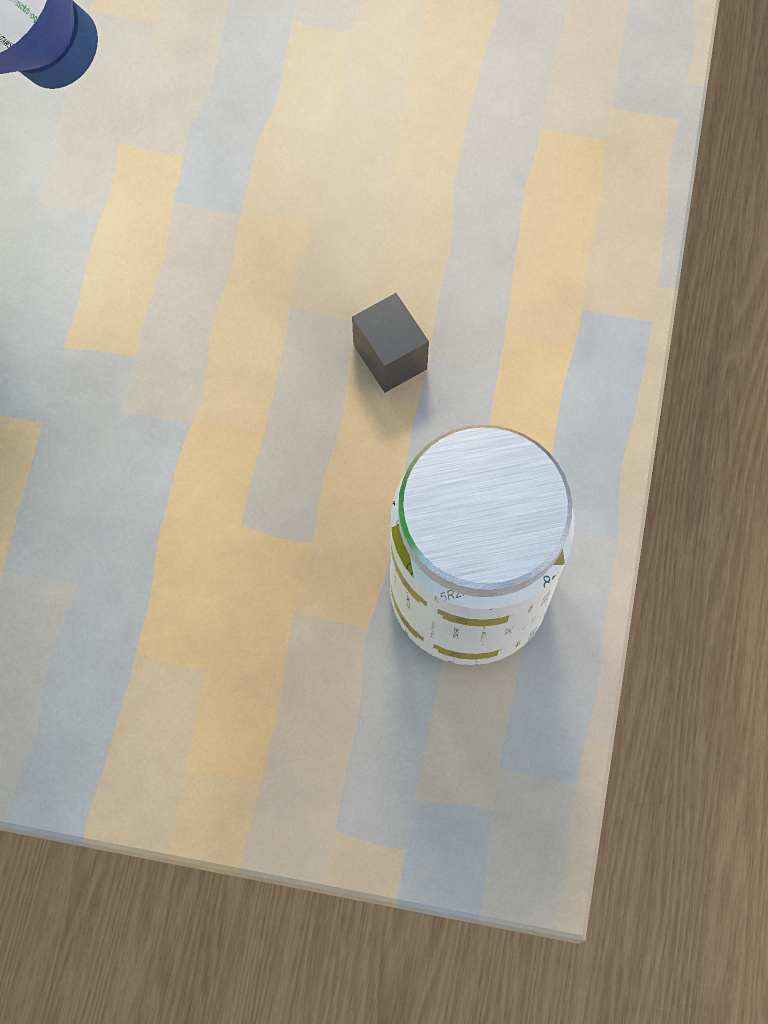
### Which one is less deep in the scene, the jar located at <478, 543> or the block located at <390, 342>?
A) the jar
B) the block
A

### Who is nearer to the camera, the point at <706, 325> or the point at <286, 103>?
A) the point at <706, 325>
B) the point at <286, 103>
B

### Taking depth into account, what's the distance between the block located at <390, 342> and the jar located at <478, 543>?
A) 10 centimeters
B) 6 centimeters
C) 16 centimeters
C

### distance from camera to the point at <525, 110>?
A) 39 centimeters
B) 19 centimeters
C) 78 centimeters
C

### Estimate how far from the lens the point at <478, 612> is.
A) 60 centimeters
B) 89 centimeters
A

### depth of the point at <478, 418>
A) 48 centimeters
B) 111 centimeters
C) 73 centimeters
C

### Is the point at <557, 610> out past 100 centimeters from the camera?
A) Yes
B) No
B

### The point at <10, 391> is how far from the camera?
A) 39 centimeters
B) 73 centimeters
B

